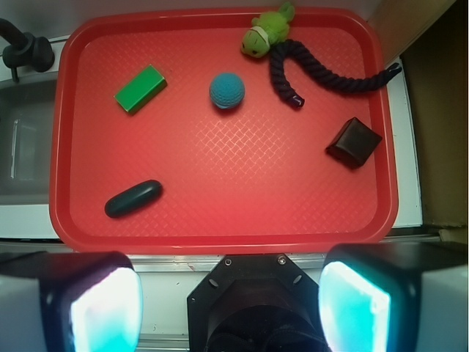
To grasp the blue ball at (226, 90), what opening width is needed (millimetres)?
39 millimetres
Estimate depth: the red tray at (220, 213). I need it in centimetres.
28.1 centimetres
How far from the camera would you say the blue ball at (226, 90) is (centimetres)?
26.5 centimetres
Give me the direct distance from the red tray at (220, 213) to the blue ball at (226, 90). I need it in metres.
0.138 metres
